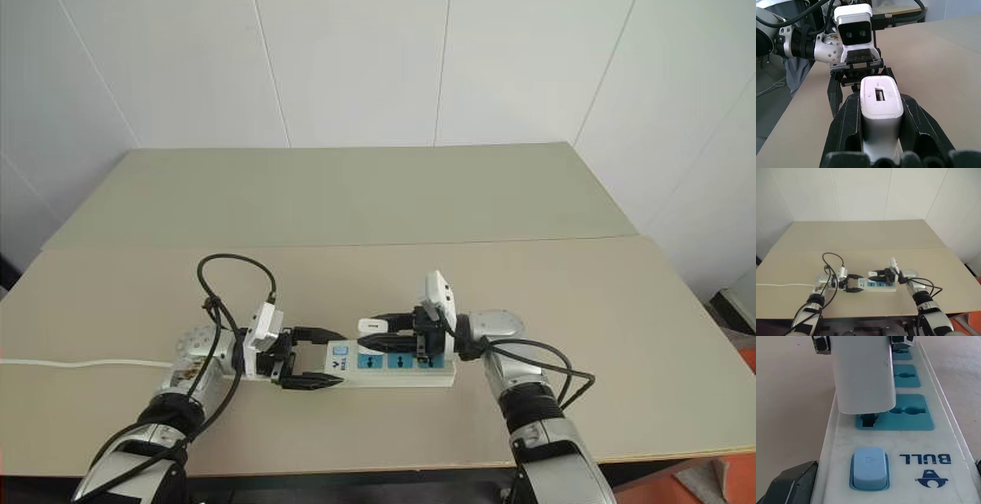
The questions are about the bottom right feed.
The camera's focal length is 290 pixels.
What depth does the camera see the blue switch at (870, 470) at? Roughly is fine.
9 cm
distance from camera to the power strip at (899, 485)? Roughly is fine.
9 cm
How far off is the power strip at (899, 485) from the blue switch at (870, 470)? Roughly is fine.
1 cm
